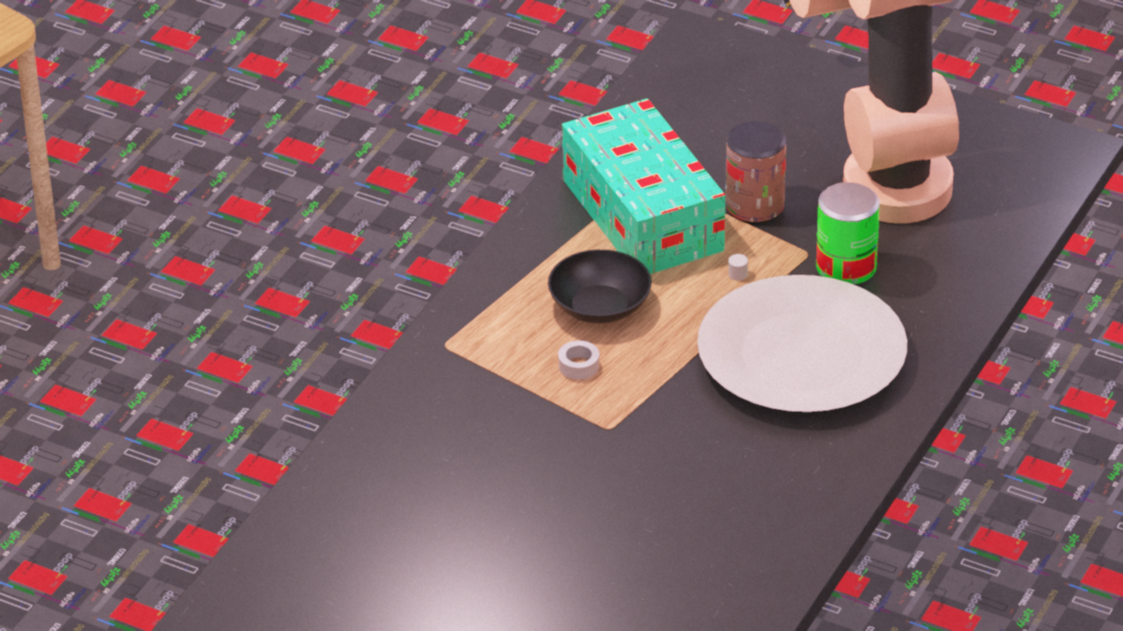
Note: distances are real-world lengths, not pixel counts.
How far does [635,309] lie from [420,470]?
0.358 m

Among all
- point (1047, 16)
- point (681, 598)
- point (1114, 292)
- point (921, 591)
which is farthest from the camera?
point (1047, 16)

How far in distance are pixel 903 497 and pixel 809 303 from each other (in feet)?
3.444

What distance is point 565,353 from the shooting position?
15.693 feet

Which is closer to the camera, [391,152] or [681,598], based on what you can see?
[681,598]

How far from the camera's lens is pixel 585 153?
4963 millimetres

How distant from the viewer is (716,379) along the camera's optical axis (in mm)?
4742

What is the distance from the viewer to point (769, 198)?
4.973 meters

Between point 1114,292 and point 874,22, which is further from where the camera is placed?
point 1114,292

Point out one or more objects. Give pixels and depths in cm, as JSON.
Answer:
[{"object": "cylinder", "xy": [738, 267], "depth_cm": 489.8}]

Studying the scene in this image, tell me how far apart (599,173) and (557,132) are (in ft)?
5.261

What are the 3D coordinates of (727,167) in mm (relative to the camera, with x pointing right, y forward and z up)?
(207, 4970, 184)

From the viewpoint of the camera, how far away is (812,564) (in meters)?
4.530

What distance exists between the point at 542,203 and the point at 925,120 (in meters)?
0.495

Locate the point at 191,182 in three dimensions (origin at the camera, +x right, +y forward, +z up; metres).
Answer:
(-0.596, 6.446, 0.214)

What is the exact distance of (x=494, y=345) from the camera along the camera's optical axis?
4.825 m

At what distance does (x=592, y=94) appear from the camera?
21.690ft

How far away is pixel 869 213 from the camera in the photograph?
4840mm
